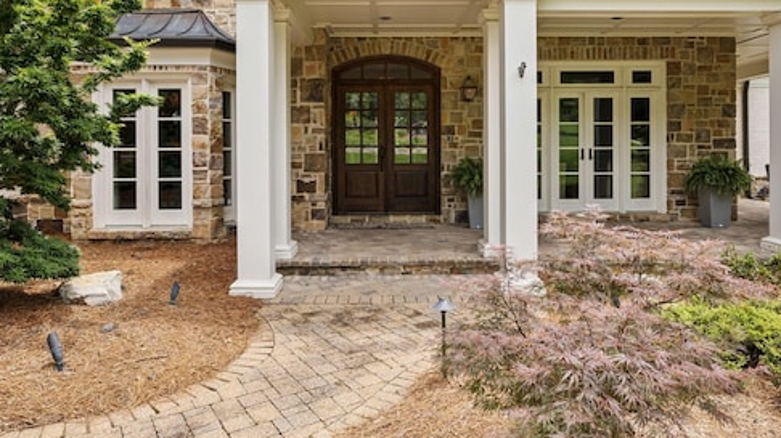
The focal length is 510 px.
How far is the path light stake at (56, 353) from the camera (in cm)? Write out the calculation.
Edges: (49, 331), (62, 370)
True size ≈ 24.9 cm
Size in the image = √((62 - 49)² + (370 - 331)²) = 41 px
Distance = focal length × true size / size in the image = 510 × 24.9 / 41 = 309.7 cm
